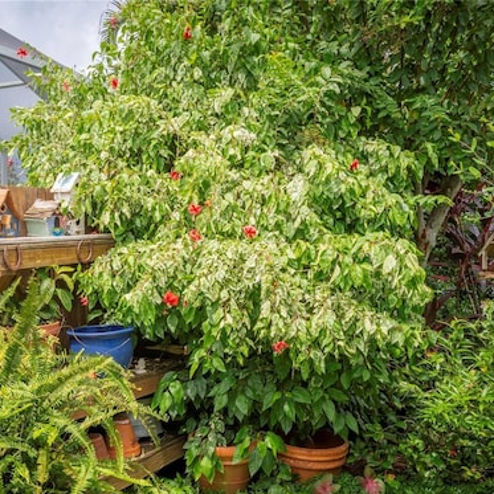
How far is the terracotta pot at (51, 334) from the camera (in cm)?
307.6
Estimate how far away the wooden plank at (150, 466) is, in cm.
321.5
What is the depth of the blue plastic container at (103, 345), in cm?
313.3
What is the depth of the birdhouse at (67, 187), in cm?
330.8
